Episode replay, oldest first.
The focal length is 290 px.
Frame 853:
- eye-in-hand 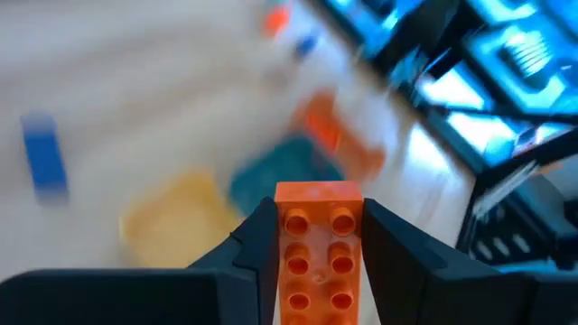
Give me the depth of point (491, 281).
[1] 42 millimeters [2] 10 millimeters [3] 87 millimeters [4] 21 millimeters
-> [1]
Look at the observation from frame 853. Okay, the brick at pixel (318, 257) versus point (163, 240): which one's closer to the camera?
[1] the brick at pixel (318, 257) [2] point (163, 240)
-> [1]
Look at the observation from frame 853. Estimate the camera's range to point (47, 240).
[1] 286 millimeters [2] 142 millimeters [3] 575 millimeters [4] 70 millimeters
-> [1]
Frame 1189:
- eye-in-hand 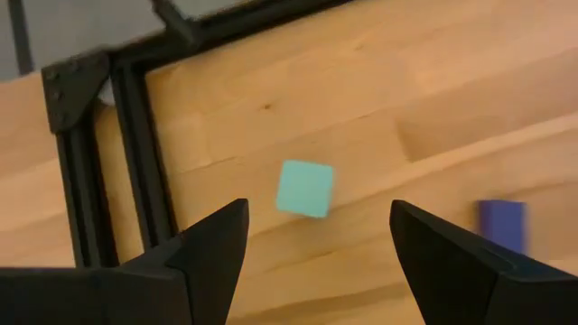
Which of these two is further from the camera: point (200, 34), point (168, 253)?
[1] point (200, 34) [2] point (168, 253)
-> [1]
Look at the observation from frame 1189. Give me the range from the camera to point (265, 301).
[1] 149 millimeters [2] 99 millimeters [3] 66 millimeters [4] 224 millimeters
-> [4]
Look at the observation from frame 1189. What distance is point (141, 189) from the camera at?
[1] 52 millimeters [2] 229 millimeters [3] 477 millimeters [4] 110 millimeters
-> [2]
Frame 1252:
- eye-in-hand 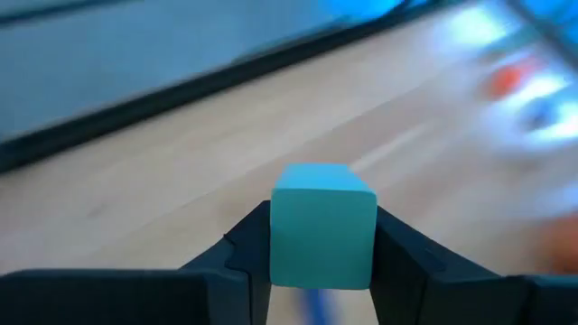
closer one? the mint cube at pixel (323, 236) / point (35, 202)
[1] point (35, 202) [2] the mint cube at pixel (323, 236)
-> [2]
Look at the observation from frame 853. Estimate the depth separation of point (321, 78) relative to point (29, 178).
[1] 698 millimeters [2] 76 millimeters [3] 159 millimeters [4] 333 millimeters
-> [4]
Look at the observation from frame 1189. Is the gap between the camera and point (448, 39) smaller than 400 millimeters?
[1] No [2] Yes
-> [2]
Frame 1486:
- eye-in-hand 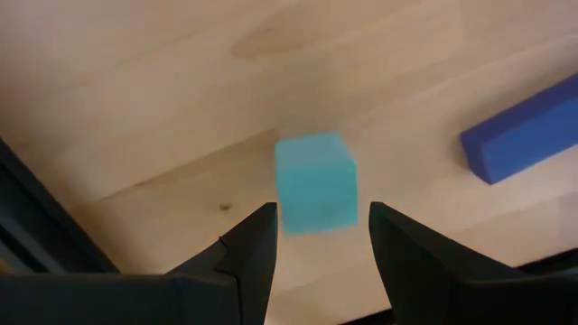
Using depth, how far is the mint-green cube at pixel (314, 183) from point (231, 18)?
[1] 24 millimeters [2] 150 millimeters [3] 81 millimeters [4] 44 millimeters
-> [3]
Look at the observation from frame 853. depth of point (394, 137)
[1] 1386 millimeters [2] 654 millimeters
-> [2]
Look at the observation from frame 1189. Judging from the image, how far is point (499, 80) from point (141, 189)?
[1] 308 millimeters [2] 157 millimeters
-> [1]
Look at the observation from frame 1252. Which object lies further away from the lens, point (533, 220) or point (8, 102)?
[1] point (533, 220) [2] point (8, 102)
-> [1]
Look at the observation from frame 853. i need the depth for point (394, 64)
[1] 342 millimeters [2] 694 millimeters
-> [2]
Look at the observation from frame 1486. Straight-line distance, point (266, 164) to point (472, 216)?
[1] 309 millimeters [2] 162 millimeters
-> [2]
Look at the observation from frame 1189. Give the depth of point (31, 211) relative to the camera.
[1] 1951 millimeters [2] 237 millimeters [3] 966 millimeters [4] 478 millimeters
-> [2]
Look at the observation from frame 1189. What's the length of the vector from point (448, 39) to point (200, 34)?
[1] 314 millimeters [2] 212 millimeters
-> [2]
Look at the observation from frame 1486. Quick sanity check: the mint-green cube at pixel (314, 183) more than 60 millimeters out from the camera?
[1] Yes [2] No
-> [1]
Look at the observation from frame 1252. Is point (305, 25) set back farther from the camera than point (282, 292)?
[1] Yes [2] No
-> [1]
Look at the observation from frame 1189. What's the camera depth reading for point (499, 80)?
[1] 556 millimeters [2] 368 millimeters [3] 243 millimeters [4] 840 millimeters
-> [3]
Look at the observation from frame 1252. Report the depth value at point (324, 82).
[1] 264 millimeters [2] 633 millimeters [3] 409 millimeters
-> [3]
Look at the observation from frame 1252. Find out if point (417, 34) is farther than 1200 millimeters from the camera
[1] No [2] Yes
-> [1]
